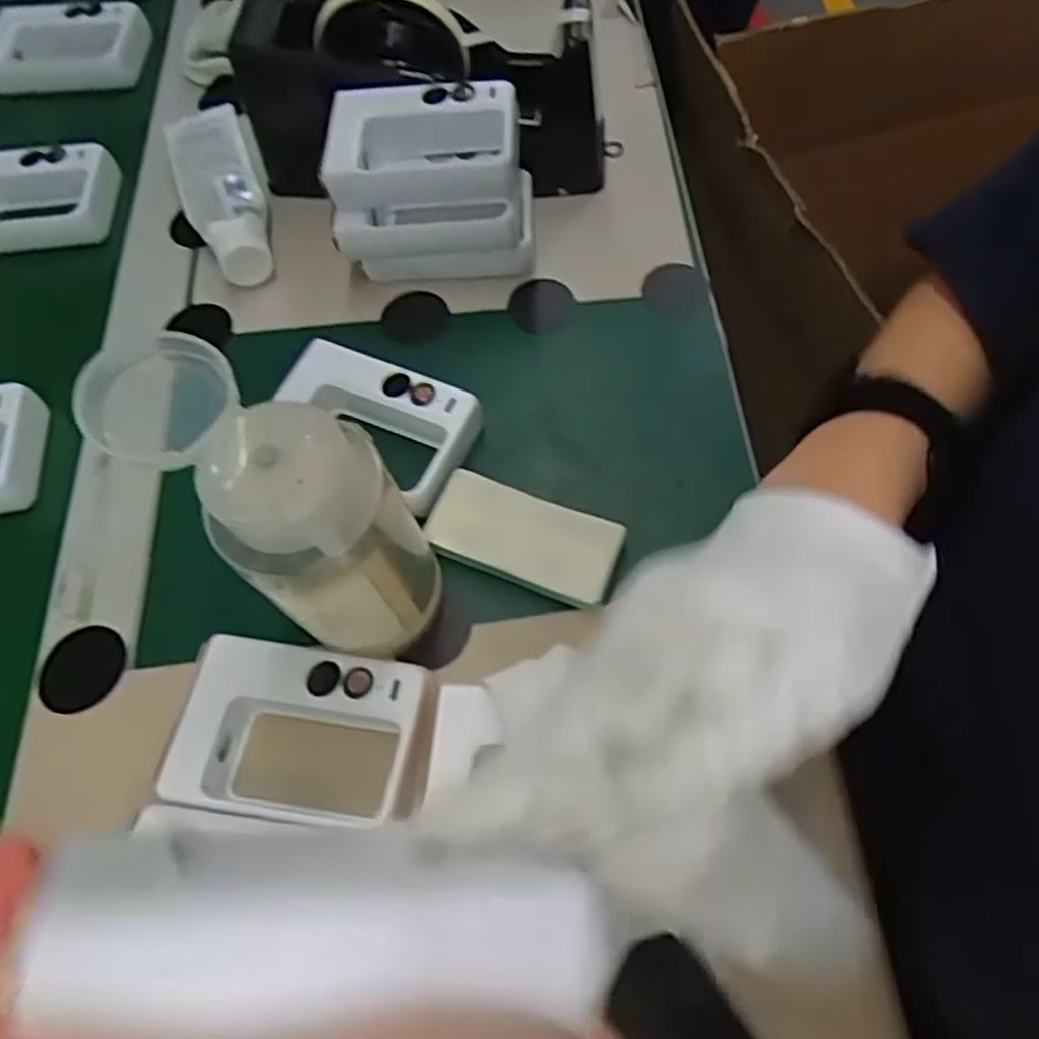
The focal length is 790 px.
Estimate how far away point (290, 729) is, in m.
0.314
